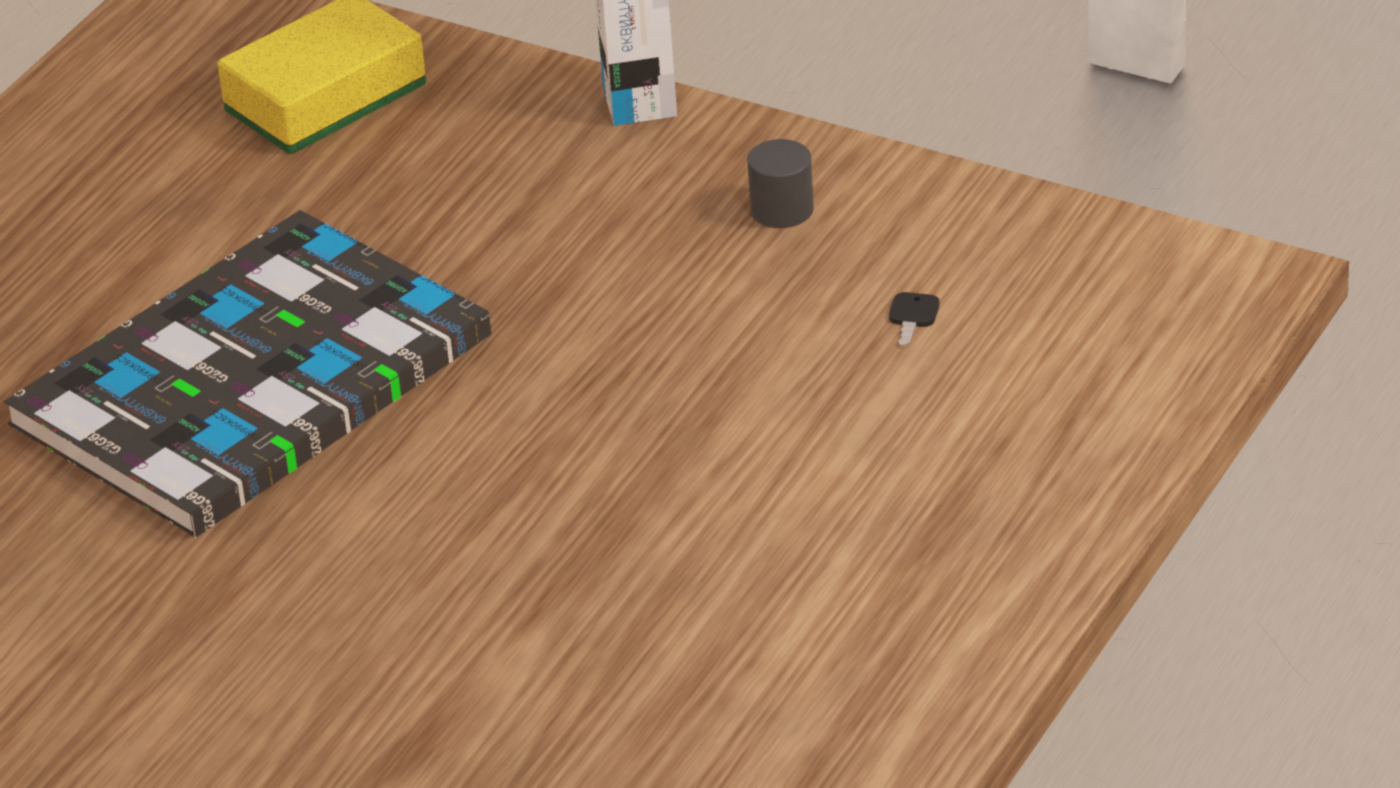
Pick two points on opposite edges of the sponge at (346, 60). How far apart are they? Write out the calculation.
Physical size: about 12.5 cm
Opposite edges: (235, 117), (410, 28)
Apparent size = sqrt((410 - 235)^2 + (117 - 28)^2) = 196 px
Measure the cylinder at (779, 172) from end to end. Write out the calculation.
Physical size: about 5.4 cm
Opposite edges: (778, 139), (783, 227)
Apparent size = sqrt((783 - 778)^2 + (227 - 139)^2) = 88 px
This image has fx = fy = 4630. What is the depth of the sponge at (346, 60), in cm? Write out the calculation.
Distance from the camera = focal length * physical size / apparent size = 4630 * 12.5 / 196 = 295.3 cm
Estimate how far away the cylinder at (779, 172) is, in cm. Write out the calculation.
Distance from the camera = focal length * physical size / apparent size = 4630 * 5.4 / 88 = 284.1 cm
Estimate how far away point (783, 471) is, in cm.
263.4
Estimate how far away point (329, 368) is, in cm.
270.5
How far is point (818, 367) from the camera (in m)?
2.707
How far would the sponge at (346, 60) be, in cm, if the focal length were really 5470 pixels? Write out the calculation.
Distance from the camera = focal length * physical size / apparent size = 5470 * 12.5 / 196 = 348.9 cm
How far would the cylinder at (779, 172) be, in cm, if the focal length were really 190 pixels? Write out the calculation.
Distance from the camera = focal length * physical size / apparent size = 190 * 5.4 / 88 = 11.7 cm
